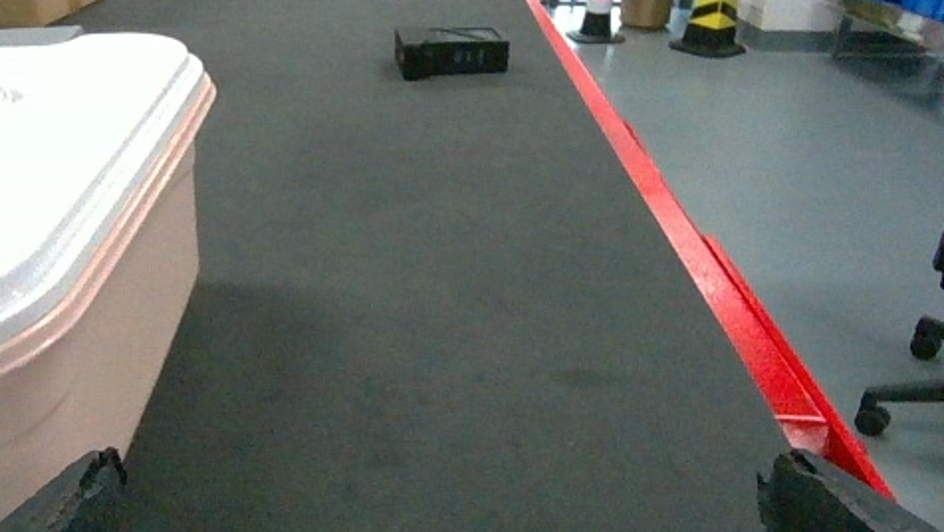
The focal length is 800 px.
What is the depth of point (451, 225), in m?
0.650
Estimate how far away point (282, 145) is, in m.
0.801
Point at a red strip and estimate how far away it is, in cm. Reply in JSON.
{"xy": [710, 278], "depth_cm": 57.2}
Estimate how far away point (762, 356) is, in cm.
48.9
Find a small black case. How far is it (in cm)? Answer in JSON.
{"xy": [449, 54], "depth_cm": 99.8}
